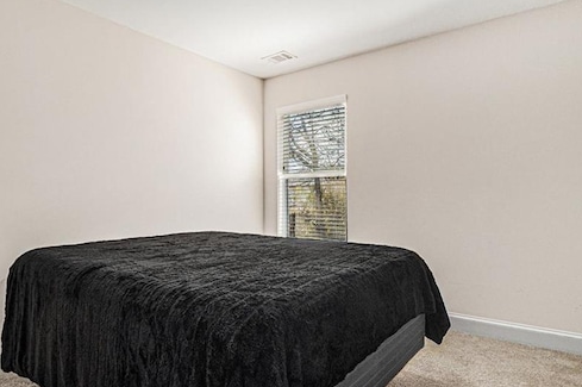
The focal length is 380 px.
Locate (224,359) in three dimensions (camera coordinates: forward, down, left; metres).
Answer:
(1.07, 0.47, 0.19)

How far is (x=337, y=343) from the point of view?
4.44 ft

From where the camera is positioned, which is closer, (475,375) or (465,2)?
(475,375)

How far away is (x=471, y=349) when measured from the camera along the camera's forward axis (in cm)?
251

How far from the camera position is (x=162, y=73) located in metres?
3.40

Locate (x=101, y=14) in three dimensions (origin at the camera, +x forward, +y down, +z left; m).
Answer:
(2.97, -1.28, 1.36)

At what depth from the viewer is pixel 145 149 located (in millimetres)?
3269

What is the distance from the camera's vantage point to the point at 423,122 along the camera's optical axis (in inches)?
123

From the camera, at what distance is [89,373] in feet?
5.31

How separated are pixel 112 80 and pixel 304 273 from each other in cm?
232

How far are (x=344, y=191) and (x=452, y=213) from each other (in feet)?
3.57

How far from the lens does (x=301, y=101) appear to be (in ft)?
13.1

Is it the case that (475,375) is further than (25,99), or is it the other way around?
(25,99)

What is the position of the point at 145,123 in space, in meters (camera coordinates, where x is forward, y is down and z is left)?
(3.28, -0.57, 1.17)

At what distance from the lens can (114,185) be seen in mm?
3054

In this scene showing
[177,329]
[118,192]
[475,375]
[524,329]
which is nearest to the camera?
[177,329]

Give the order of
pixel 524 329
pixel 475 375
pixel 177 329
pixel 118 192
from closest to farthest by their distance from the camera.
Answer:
pixel 177 329 < pixel 475 375 < pixel 524 329 < pixel 118 192

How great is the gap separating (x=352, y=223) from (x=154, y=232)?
68.4 inches

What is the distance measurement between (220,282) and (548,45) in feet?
8.82

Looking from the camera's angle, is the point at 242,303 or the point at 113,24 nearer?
the point at 242,303

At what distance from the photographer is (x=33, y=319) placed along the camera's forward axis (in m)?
2.07

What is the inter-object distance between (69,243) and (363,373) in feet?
7.26

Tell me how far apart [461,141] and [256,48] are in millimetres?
1918
